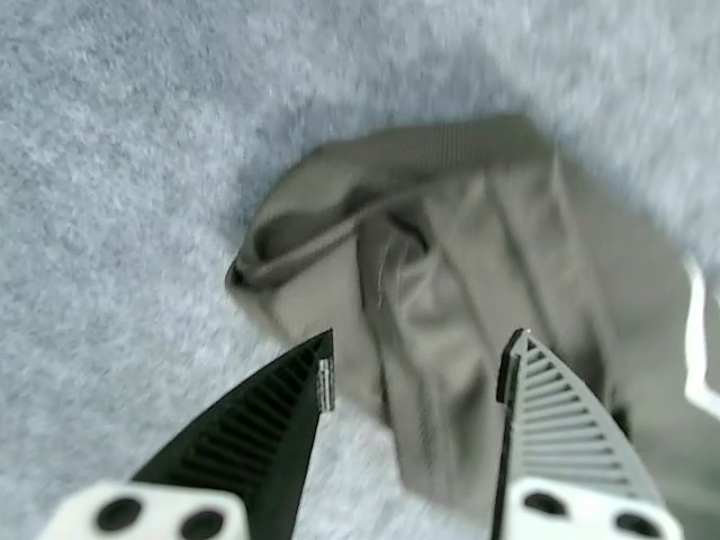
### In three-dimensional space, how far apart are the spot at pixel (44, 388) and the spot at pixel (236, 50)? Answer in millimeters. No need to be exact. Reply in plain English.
Best guess: 146mm.

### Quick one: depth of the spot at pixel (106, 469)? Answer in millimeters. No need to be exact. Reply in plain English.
Estimated at 210mm.

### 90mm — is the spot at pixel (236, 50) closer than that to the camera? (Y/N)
N

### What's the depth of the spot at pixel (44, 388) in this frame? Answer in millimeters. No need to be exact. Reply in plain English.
196mm.

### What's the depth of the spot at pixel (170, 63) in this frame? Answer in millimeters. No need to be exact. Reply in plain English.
Estimated at 158mm.

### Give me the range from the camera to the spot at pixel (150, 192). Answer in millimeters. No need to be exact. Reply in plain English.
It's about 171mm away.

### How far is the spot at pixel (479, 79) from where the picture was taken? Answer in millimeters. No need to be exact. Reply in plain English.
160mm, roughly.

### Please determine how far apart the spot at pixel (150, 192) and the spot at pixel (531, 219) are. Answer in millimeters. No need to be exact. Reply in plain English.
It comes to 128mm.

